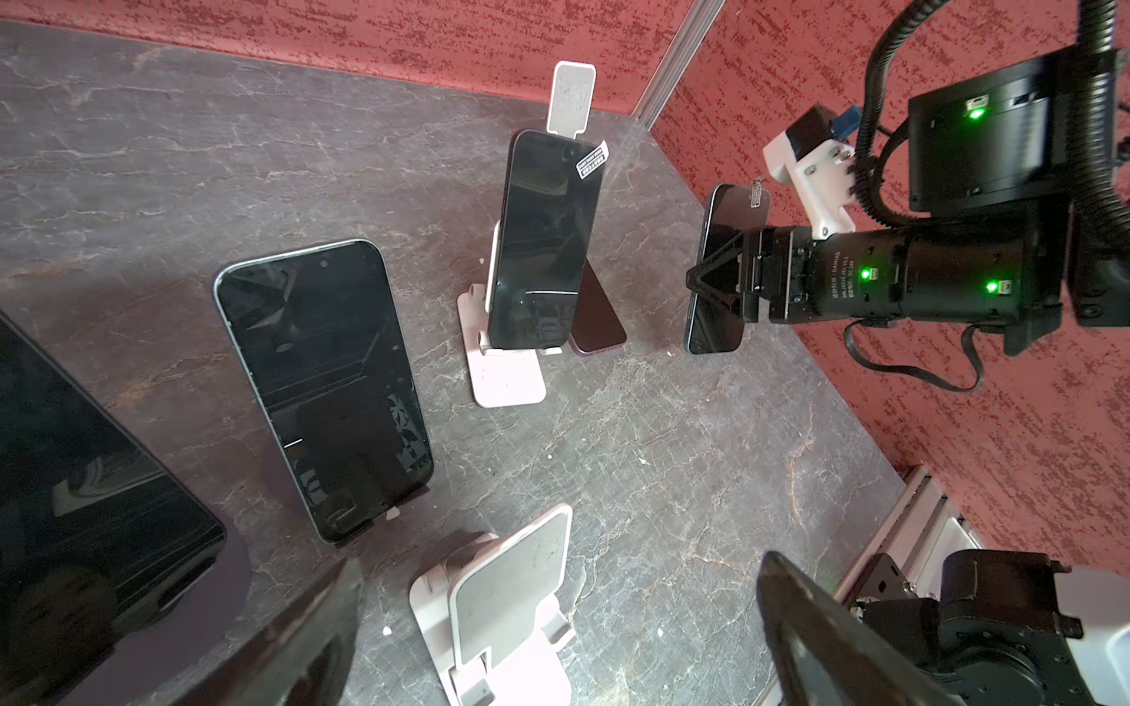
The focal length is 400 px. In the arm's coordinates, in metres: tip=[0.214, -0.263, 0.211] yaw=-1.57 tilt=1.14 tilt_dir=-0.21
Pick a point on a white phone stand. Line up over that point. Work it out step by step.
White phone stand: at (496, 630)
Where the gripper would land: (466, 608)
Gap right in the picture ≈ 0.023 m
Gap up in the picture ≈ -0.006 m
Picture right, in the arm's axes = (cos(yaw), sin(yaw)) = (cos(-1.57), sin(-1.57)) = (0.001, -1.000)
Picture up, in the arm's axes = (-sin(yaw), cos(yaw)) = (1.000, 0.001)
Move = gap right × picture right + gap up × picture up = 0.023 × (0.001, -1.000) + (-0.006) × (1.000, 0.001) = (-0.006, -0.023) m
New position = tip + move = (0.214, -0.263) + (-0.006, -0.023) = (0.208, -0.286) m
Distance to move = √((-0.006)² + (-0.023)²) = 0.024 m
Already lined up (within 0.02 m)? 0.024 ≥ 0.02, so no
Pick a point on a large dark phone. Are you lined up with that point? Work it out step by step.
Large dark phone: at (112, 540)
Where the gripper would land: (466, 608)
Gap right in the picture ≈ -0.131 m
Gap up in the picture ≈ 0.017 m
Picture right, in the arm's axes = (cos(yaw), sin(yaw)) = (cos(-1.57), sin(-1.57)) = (0.001, -1.000)
Picture up, in the arm's axes = (-sin(yaw), cos(yaw)) = (1.000, 0.001)
Move = gap right × picture right + gap up × picture up = -0.131 × (0.001, -1.000) + 0.017 × (1.000, 0.001) = (0.017, 0.131) m
New position = tip + move = (0.214, -0.263) + (0.017, 0.131) = (0.231, -0.132) m
Distance to move = √(0.017² + 0.131²) = 0.132 m
Lined up (within 0.02 m)? 0.132 ≥ 0.02, so no
